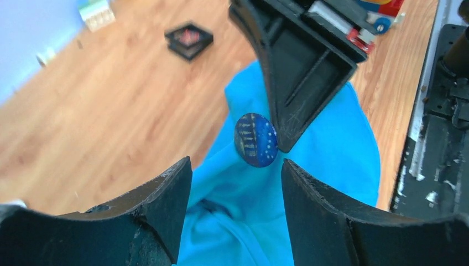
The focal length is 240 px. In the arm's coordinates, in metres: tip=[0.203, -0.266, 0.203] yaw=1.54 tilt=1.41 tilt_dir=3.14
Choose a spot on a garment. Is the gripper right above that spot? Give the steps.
Garment: at (235, 231)
Where the gripper would land: (255, 212)
Offset right in the picture ≈ -0.025 m
Offset up in the picture ≈ -0.019 m
Picture right, in the arm's axes = (cos(yaw), sin(yaw)) = (cos(1.54), sin(1.54)) = (0.031, 1.000)
Picture up, in the arm's axes = (-sin(yaw), cos(yaw)) = (-1.000, 0.031)
Move = offset right × picture right + offset up × picture up = -0.025 × (0.031, 1.000) + (-0.019) × (-1.000, 0.031) = (0.018, -0.026) m
New position = tip + move = (0.203, -0.266) + (0.018, -0.026) = (0.221, -0.292) m
Length of the move = √(0.018² + (-0.026)²) = 0.032 m
Lined up (within 0.02 m)? 0.032 ≥ 0.02, so no
